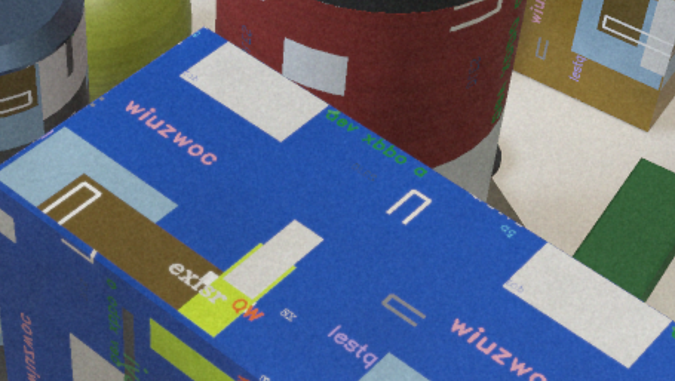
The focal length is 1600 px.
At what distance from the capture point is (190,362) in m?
0.246

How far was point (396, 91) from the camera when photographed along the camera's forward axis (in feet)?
1.209

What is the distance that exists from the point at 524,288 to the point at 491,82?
0.465ft

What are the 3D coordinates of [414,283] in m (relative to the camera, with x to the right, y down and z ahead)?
(0.012, 0.014, 0.248)

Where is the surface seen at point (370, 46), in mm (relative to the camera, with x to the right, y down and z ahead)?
(7, -32, 358)

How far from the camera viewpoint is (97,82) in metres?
0.499

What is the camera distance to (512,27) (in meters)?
0.379

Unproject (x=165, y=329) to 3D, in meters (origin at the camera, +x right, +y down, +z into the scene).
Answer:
(-0.026, 0.021, 0.245)

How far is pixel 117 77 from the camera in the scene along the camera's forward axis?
50.0 centimetres

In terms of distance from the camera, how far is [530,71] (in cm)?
56.3

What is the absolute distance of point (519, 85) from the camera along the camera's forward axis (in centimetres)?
56.2

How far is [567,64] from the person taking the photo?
551 mm

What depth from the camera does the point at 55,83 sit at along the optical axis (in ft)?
1.221
